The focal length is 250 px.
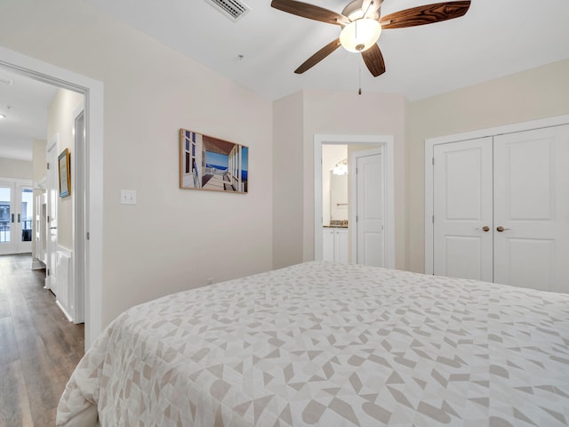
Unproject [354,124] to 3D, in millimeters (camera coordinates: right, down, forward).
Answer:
(833, -1067, 3021)

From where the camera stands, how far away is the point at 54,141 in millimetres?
3279

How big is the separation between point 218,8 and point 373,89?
6.21 feet

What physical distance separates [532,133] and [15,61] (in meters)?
4.23

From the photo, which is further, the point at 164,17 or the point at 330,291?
the point at 164,17

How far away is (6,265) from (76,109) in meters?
5.14

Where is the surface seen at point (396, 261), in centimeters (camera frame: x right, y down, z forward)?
(133, 57, 301)

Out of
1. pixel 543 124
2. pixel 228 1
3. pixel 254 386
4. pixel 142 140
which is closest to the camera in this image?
pixel 254 386

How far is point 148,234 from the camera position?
6.91 feet

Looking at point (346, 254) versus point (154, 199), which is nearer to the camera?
point (154, 199)

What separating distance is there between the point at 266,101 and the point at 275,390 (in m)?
3.21

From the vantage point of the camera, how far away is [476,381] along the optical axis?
0.56m

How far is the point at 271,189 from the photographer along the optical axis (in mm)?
3271

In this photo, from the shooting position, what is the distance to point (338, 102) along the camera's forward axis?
3.01 m

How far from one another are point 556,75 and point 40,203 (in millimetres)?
8416

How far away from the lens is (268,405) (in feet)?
1.69

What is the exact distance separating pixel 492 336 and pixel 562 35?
282cm

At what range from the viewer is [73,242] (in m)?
2.51

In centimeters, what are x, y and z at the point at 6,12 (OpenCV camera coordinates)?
(-163, -118, 149)

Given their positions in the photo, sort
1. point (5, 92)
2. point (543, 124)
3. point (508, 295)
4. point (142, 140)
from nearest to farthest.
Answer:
point (508, 295) → point (142, 140) → point (543, 124) → point (5, 92)

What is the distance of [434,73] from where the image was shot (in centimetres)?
263

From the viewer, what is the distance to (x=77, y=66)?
1.75 m
